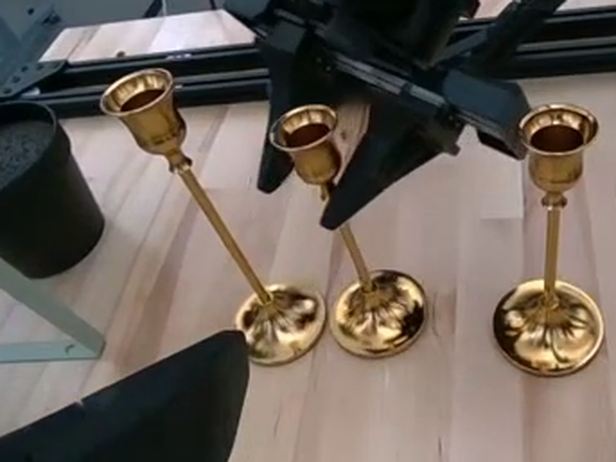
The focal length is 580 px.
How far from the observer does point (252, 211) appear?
0.49 meters

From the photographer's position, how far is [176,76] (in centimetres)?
65.5

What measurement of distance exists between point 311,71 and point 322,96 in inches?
0.66

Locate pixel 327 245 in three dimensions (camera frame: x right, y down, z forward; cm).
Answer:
(1.6, 1.1, 44.3)

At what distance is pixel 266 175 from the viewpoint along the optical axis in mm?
318

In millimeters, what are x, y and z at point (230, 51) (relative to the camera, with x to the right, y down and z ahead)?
(-77, -185, 631)

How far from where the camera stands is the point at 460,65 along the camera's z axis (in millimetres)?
518

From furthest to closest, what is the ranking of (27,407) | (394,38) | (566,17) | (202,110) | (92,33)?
(92,33)
(202,110)
(566,17)
(27,407)
(394,38)

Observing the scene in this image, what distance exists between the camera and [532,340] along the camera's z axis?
0.33 m

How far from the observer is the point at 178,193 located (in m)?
0.53

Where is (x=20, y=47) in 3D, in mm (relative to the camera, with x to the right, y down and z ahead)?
(-1267, -816, 2868)

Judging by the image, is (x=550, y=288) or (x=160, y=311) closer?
(x=550, y=288)

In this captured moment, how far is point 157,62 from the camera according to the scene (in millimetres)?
656

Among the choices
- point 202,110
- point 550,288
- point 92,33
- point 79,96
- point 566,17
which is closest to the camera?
point 550,288

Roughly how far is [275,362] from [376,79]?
198mm

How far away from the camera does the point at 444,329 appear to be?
1.195ft

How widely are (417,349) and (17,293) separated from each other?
9.57 inches

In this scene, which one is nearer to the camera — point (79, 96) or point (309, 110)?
point (309, 110)

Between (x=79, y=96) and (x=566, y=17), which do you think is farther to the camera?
(x=79, y=96)

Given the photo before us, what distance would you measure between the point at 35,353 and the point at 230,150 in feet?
0.76

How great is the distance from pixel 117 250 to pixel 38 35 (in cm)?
278.0

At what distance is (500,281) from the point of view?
1.235 ft

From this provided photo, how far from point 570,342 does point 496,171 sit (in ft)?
0.54
